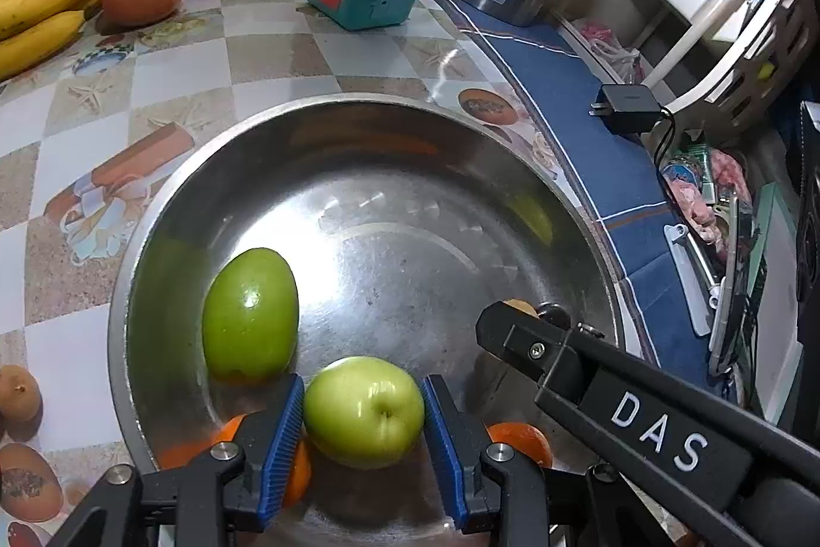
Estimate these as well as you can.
With the wrist camera held in place, toward which side should the green fruit at (251, 307) be moved to centre it horizontally in the image?
right
Seen from the wrist camera, is moving the steel bowl at (405, 219) toward the green fruit at (251, 307) a move to the right or to the left?
left
Toward the green fruit at (251, 307): must the orange at (523, 437) shift left or right in the frame?
left
On the screen, which way vertically is the green fruit at (251, 307) from the orange at (523, 437)? Up or down?
up
Seen from the camera, does the steel bowl at (405, 219) have to move closer or farther to get over to the green fruit at (251, 307)?
closer
which way does the green fruit at (251, 307) move in the image to get to the steel bowl at (405, 219), up or down?
up
Quick check: is the green fruit at (251, 307) less than 7.8 cm wide?
yes
